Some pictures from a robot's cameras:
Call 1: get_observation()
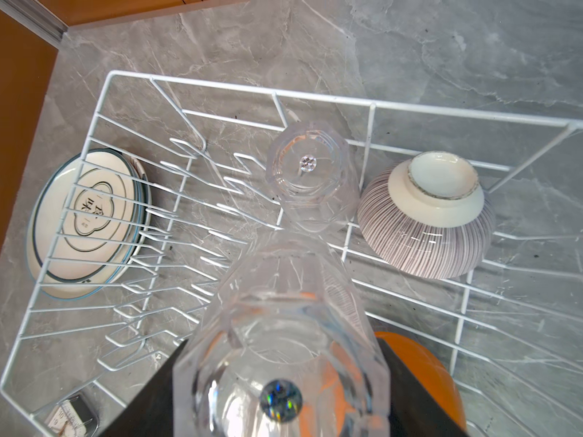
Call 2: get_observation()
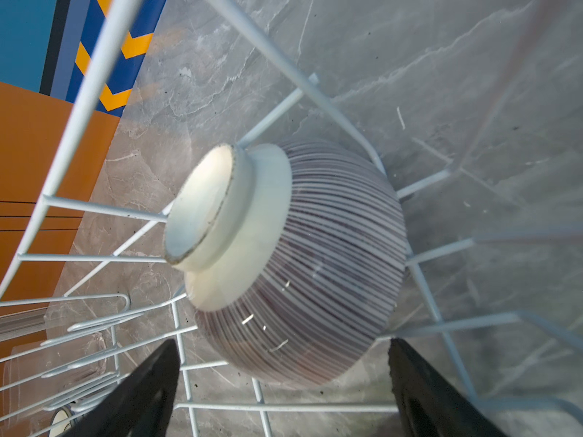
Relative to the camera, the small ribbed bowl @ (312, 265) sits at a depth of 3.0 inches.
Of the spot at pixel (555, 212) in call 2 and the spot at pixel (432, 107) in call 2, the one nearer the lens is the spot at pixel (555, 212) in call 2.
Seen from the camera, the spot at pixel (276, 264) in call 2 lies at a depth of 3.1 inches.
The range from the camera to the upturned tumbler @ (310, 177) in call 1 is 7.4 inches.
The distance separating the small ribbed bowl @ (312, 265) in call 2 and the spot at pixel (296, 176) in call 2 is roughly 1.2 inches.
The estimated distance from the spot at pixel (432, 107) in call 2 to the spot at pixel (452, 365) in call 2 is 4.4 inches.
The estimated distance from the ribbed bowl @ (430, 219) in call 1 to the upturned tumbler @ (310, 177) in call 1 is 3.7 inches.
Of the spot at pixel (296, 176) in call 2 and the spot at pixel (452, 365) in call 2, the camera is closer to the spot at pixel (296, 176) in call 2.
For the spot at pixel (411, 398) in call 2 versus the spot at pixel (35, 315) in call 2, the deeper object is the spot at pixel (35, 315) in call 2.
